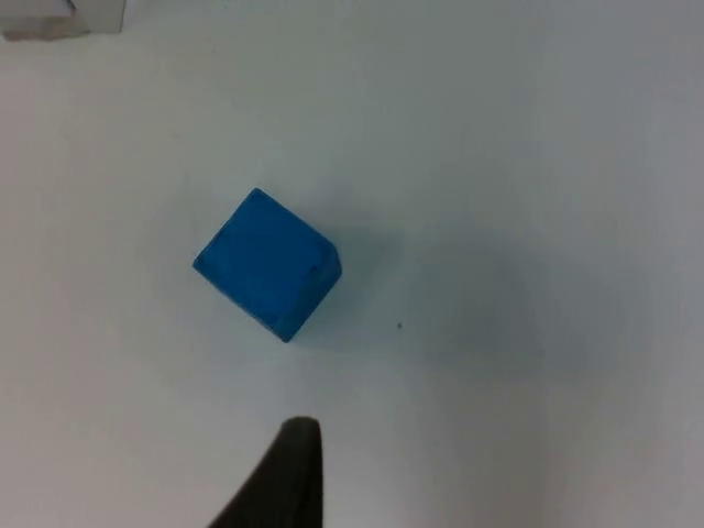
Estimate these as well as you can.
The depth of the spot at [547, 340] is 14 in.
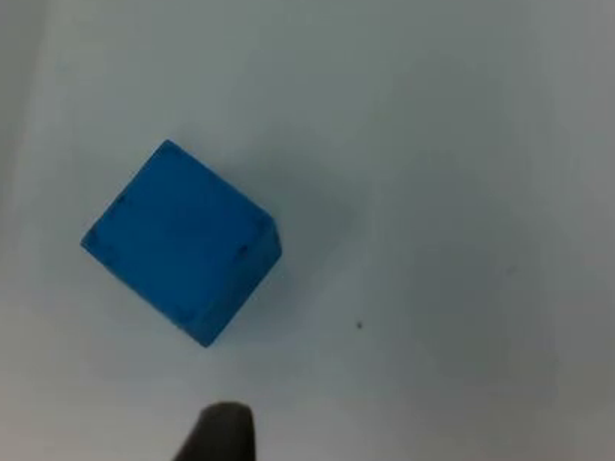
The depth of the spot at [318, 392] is 14 in.
